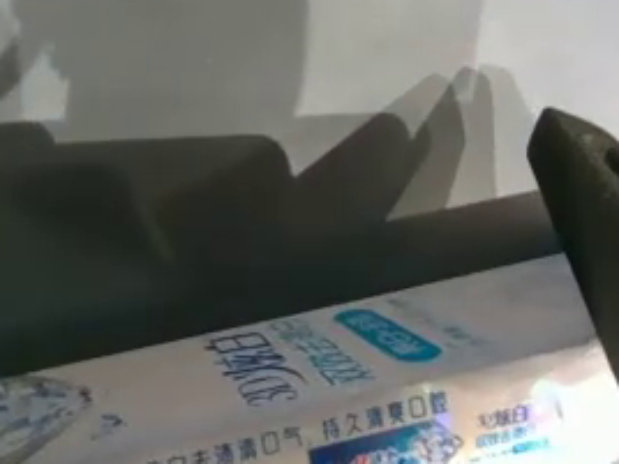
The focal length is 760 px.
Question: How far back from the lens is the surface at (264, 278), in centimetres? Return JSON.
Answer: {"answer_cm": 15.2}

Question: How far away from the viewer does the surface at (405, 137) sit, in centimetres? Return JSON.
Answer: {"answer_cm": 15.4}

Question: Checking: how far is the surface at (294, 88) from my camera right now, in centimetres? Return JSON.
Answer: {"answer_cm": 14.6}

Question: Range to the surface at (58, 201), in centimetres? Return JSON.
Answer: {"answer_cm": 13.7}

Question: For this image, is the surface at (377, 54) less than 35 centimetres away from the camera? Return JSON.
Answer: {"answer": true}

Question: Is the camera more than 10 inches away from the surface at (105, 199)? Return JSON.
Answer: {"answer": false}

